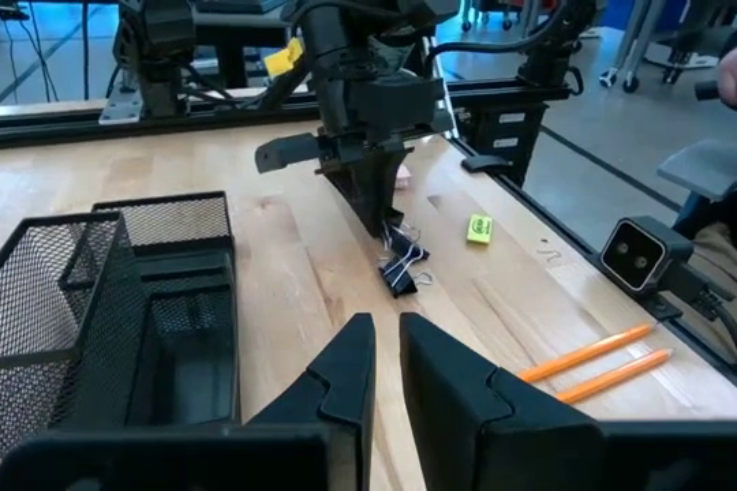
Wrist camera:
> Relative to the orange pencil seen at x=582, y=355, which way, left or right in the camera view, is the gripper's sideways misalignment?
left
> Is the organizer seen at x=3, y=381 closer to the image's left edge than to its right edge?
yes
